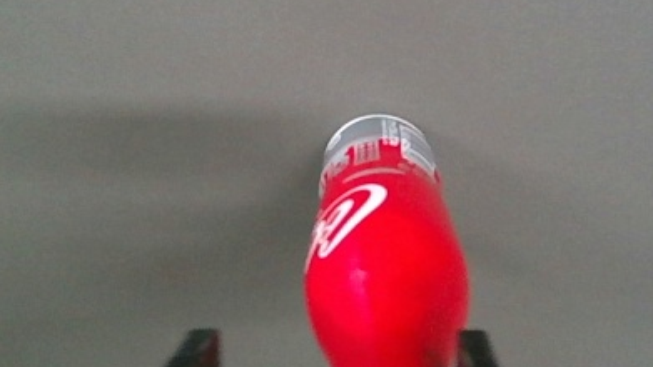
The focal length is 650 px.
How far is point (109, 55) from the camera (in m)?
0.28
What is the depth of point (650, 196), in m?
0.31
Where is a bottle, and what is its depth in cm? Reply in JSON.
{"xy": [384, 266], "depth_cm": 16.6}
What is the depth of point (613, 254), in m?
0.32
